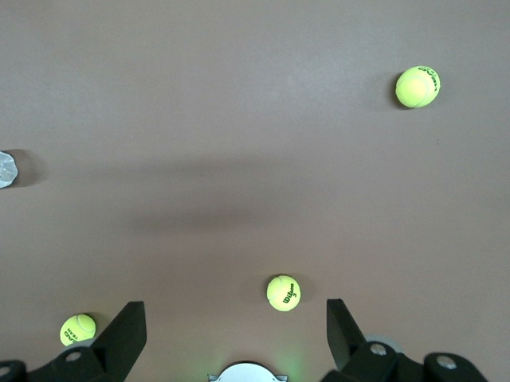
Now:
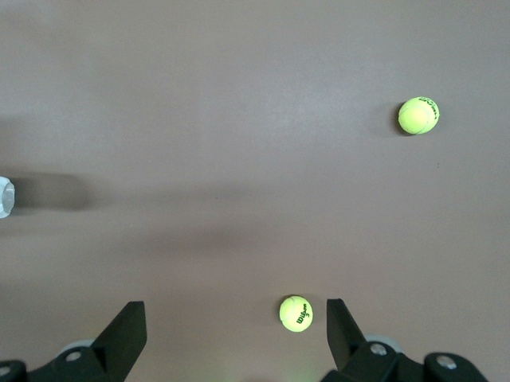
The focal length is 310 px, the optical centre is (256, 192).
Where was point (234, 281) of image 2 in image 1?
[222, 259]
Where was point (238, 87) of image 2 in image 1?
[223, 56]
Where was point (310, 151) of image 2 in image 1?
[300, 126]
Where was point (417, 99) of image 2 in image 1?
[417, 68]
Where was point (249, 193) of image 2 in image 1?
[236, 170]
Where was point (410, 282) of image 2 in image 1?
[403, 264]
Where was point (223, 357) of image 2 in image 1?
[212, 333]
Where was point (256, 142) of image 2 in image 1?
[242, 116]
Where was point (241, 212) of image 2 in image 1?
[228, 190]
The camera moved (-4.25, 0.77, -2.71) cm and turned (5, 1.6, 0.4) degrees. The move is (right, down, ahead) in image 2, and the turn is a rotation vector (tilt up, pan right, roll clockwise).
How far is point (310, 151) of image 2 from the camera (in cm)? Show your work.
Match in image 1: (300, 126)
Lens distortion: small
Corrected for the turn = (300, 126) rotated by (-5, -1.6, -0.4) degrees = (290, 154)
Shift in x = 290 − 310 = -20 px
Pixels from centre = 290 − 256 = 34 px
Depth = (focal length × move right − pixels from centre × move ahead) ÷ shift = (310 × (-4.25) − 34 × (-2.71)) ÷ (-20) = (-1317.5 − (-92.14)) ÷ (-20) = -1225.36 ÷ (-20) = 61.3 cm
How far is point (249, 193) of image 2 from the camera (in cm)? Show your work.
Match in image 1: (236, 170)
Lens distortion: small
Corrected for the turn = (236, 170) rotated by (-5, -1.6, -0.4) degrees = (227, 197)
Shift in x = 227 − 249 = -22 px
Pixels from centre = 227 − 256 = -29 px
Depth = (focal length × move right − pixels from centre × move ahead) ÷ shift = (310 × (-4.25) − (-29) × (-2.71)) ÷ (-22) = (-1317.5 − 78.59) ÷ (-22) = -1396.09 ÷ (-22) = 63.5 cm
